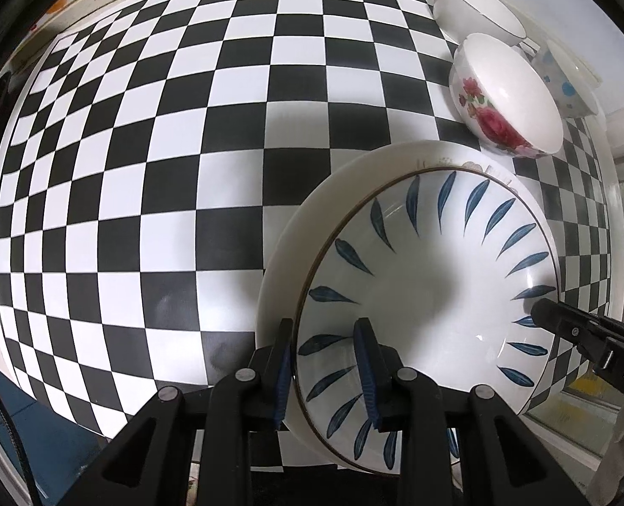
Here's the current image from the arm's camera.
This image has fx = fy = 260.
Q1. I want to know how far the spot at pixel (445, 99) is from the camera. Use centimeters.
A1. ~16.8 cm

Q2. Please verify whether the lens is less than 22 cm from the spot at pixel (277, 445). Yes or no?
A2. Yes

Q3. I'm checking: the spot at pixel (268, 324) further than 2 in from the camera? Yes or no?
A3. Yes

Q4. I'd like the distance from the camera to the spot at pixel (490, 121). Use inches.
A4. ~5.2 in

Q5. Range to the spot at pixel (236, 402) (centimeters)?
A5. ~6.4 cm

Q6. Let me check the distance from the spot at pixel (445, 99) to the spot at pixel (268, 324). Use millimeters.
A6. ~212 mm

